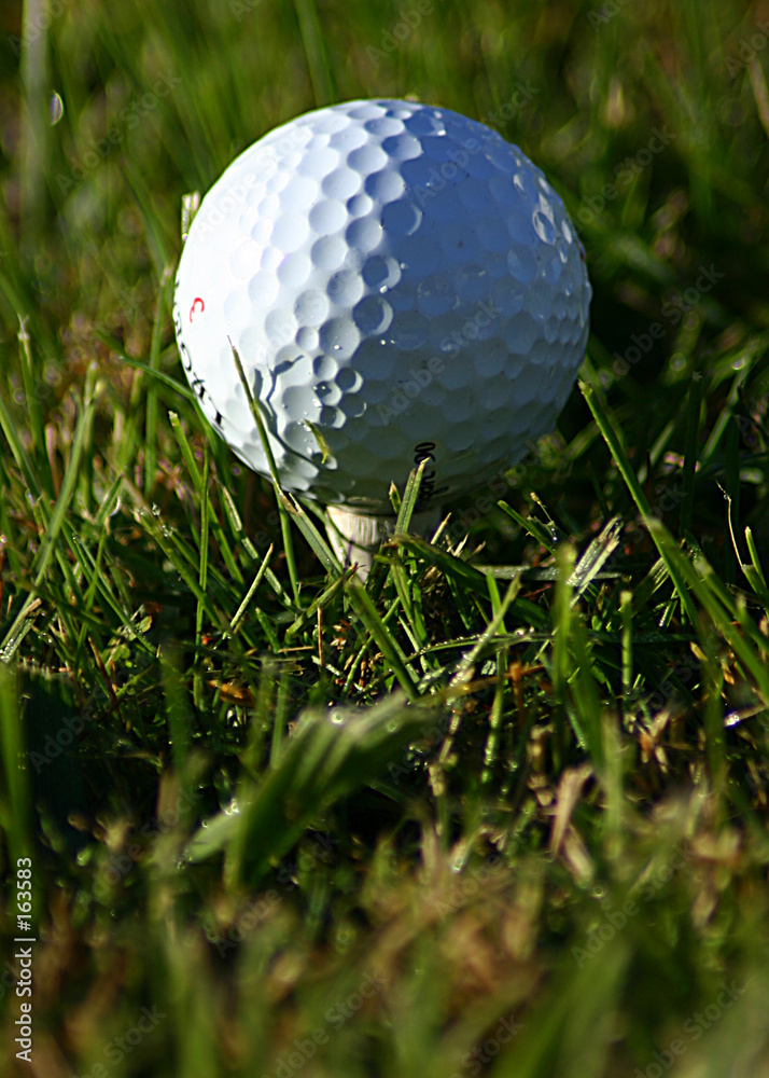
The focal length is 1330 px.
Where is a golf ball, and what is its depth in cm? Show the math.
Position in the image: (381, 301)
Endpoints: (175, 298), (588, 304)
Apparent size = sqrt((588 - 175)^2 + (304 - 298)^2) = 413 px
True size ≈ 4.3 cm
Distance = focal length * true size / apparent size = 1330 * 4.3 / 413 = 13.8 cm
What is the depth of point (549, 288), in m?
0.14
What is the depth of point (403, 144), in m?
0.14
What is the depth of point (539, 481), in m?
0.16
